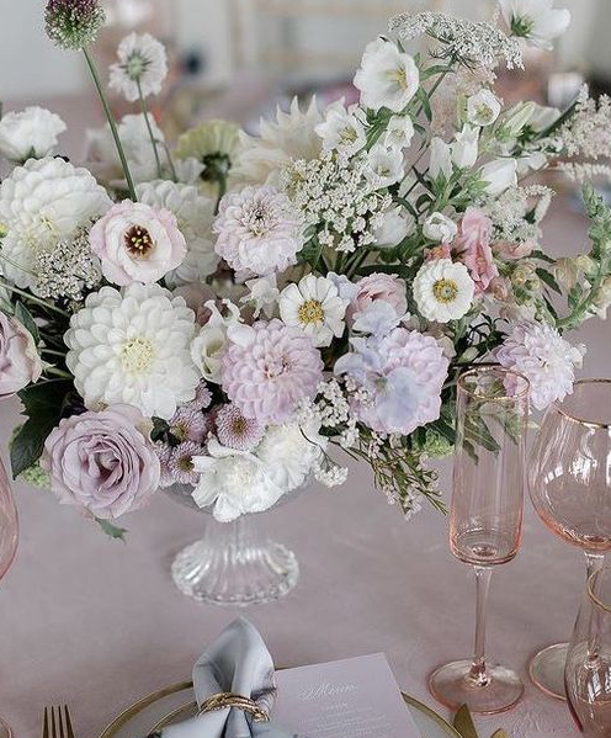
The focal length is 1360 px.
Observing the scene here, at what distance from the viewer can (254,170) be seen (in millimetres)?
1150

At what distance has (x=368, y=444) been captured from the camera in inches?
43.3

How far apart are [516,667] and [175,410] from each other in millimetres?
364

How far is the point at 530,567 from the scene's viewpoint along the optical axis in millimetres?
1309

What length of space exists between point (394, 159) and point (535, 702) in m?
0.45

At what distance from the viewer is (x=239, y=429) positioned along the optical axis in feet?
3.51

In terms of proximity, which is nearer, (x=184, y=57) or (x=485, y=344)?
(x=485, y=344)

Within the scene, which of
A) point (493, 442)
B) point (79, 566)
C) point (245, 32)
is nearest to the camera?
point (493, 442)

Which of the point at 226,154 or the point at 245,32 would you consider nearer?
the point at 226,154

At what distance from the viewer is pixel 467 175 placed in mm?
1090

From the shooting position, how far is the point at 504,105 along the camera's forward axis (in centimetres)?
121

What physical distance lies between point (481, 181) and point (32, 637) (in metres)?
0.55

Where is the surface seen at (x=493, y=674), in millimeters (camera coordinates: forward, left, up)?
(1132, -157, -255)

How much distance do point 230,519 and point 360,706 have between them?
0.18m

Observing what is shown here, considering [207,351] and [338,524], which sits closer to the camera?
[207,351]

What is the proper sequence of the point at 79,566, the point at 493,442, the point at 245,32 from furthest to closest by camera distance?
1. the point at 245,32
2. the point at 79,566
3. the point at 493,442

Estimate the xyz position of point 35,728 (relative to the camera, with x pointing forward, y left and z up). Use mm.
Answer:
(1073, 217, -289)

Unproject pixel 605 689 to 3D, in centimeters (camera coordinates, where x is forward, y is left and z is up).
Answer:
(101, -22, -24)

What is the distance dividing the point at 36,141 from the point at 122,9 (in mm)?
1741

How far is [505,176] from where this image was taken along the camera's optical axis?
1104 mm

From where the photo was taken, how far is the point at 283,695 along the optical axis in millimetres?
1079

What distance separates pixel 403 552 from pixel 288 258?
41 cm

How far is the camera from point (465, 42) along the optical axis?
102 centimetres
